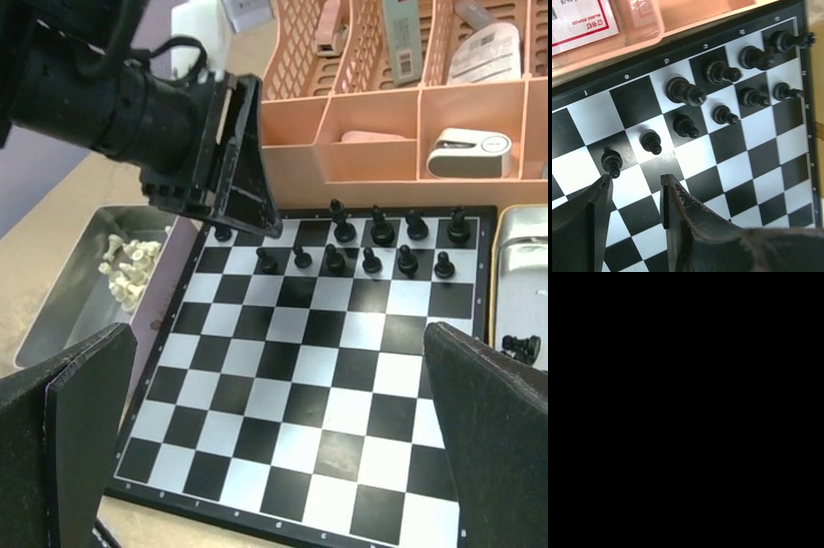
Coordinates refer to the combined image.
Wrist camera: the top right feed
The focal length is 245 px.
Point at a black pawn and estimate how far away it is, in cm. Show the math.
Pixel: (611, 161)
Edges: (600, 159), (621, 167)
Size in the image = √((621 - 600)² + (167 - 159)²) = 22 px
Physical size ≈ 1.7 cm
Distance = focal length · physical size / size in the image = 245 · 1.7 / 22 = 18.9 cm
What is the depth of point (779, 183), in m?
0.243
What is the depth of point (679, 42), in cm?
17.6
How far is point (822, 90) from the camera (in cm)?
21.1
